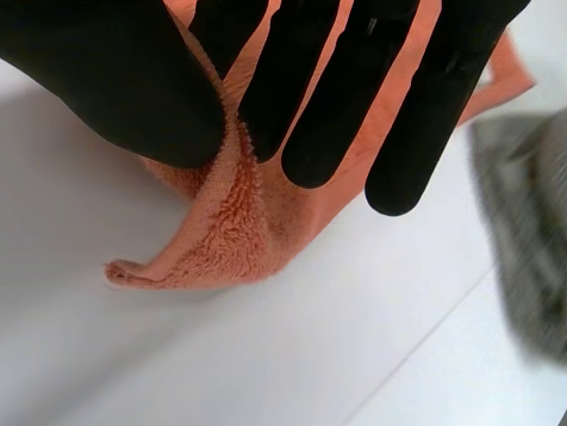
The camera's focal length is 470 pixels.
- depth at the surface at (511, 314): 13 in
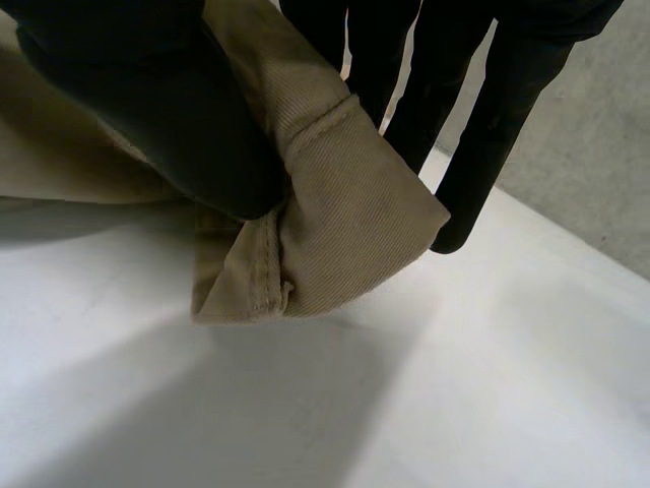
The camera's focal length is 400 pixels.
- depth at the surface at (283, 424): 5 in
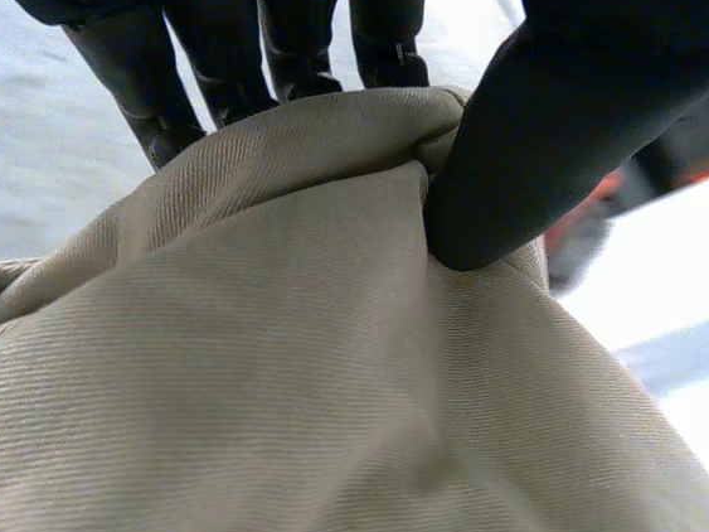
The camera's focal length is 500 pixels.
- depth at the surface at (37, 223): 23 in
